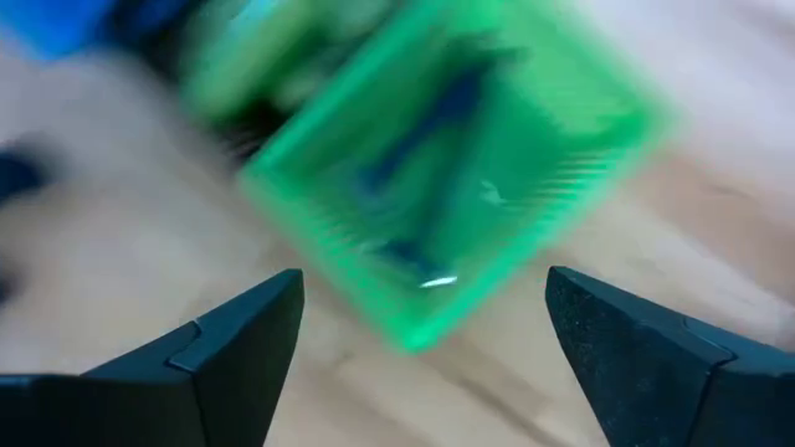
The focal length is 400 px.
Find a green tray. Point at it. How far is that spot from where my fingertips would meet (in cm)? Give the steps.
Where the fingertips would meet: at (437, 293), depth ≈ 10.9 cm
Green tray: at (569, 122), depth ≈ 21.6 cm
Forward = object depth - fingertip depth = 21.6 - 10.9 = 10.7 cm
Right of the fingertips ≈ 8.1 cm
Down from the fingertips ≈ -7.4 cm
Straight-line distance = √(forward² + right² + down²) = √(10.7² + 8.1² + (-7.4)²) = 15.3 cm
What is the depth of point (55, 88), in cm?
25.4
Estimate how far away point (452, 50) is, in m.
0.22
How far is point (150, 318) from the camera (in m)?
0.25
